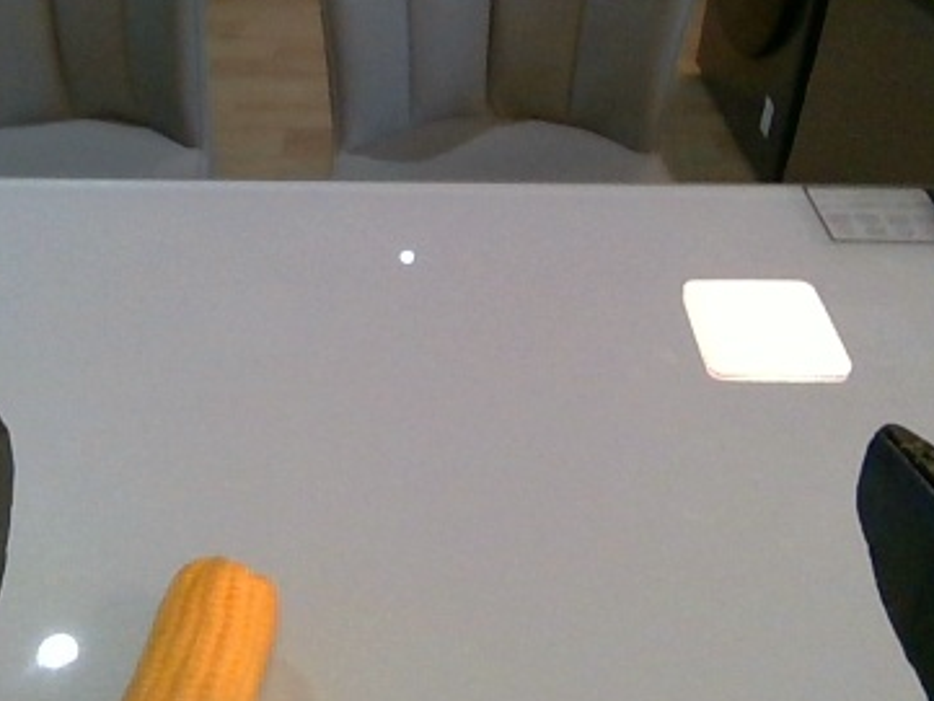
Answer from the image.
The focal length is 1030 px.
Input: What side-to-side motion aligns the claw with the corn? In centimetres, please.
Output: left by 6.9 cm
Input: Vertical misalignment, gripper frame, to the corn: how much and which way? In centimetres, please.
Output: down by 27.7 cm
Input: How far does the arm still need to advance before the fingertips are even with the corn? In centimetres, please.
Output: 16.8 cm
